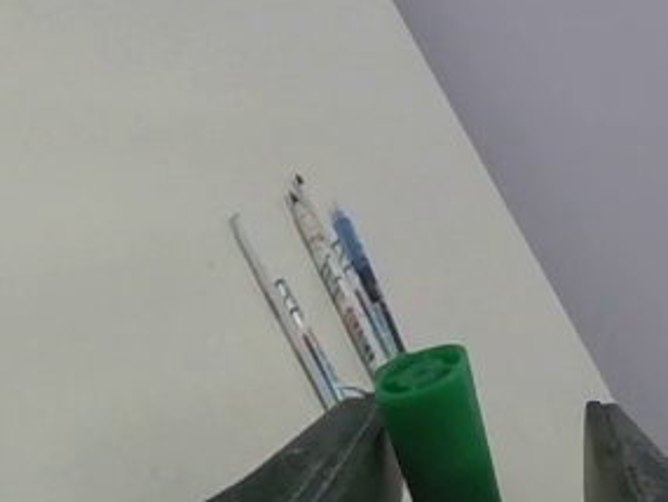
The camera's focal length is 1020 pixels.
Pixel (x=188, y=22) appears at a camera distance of 22.0 in.
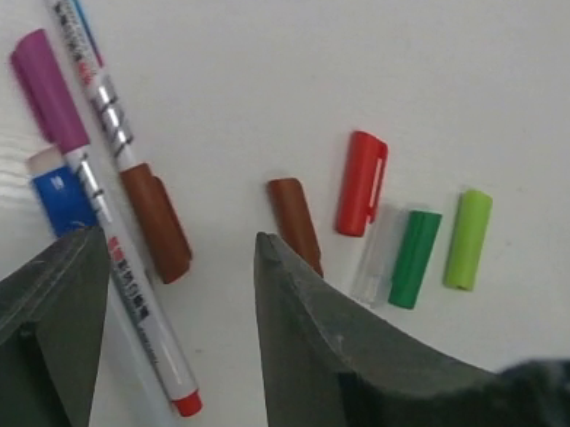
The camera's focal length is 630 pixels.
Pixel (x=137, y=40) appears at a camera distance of 8.7 in.
